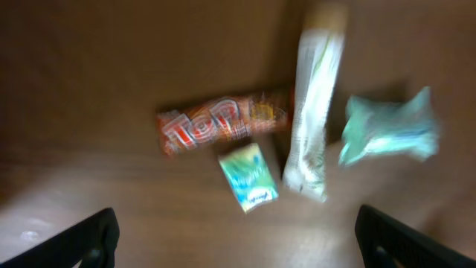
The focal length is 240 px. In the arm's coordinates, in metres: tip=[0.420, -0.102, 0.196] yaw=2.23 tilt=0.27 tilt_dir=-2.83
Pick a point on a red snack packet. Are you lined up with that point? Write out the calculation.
Red snack packet: at (232, 117)
Spot straight below the gripper: (222, 130)
Offset right in the image ≈ 0.012 m
Offset up in the image ≈ 0.015 m
Image right, in the arm's axes = (cos(yaw), sin(yaw)) = (cos(2.23), sin(2.23)) = (-0.612, 0.790)
Image up, in the arm's axes = (-sin(yaw), cos(yaw)) = (-0.790, -0.612)
Move = offset right × image right + offset up × image up = 0.012 × (-0.612, 0.790) + 0.015 × (-0.790, -0.612) = (-0.019, 0.000) m
Goal = tip + move = (0.420, -0.102) + (-0.019, 0.000) = (0.401, -0.102) m
Length of the move = √((-0.019)² + 0.000²) = 0.019 m
Lined up (within 0.02 m)? 0.019 < 0.02, so yes
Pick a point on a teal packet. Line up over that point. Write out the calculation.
Teal packet: at (243, 164)
Spot straight below the gripper: (222, 130)
Offset right in the image ≈ 0.025 m
Offset up in the image ≈ -0.042 m
Image right, in the arm's axes = (cos(yaw), sin(yaw)) = (cos(2.23), sin(2.23)) = (-0.612, 0.790)
Image up, in the arm's axes = (-sin(yaw), cos(yaw)) = (-0.790, -0.612)
Move = offset right × image right + offset up × image up = 0.025 × (-0.612, 0.790) + (-0.042) × (-0.790, -0.612) = (0.018, 0.045) m
Goal = tip + move = (0.420, -0.102) + (0.018, 0.045) = (0.438, -0.057) m
Length of the move = √(0.018² + 0.045²) = 0.048 m
Lined up before moving (within 0.02 m)? 0.048 ≥ 0.02, so no
